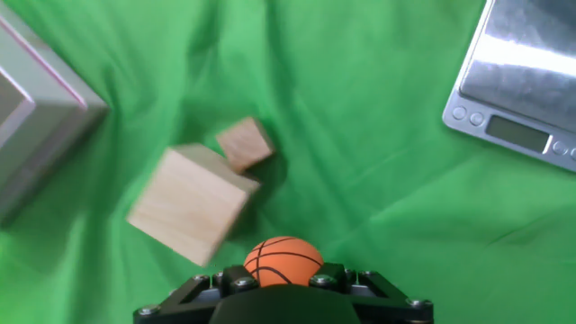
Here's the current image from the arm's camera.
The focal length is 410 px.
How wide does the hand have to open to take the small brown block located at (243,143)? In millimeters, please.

32mm

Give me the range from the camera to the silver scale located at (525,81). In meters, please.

0.282m

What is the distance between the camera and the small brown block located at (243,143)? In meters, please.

0.289m

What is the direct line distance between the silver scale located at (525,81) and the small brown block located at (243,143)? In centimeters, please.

20.0cm

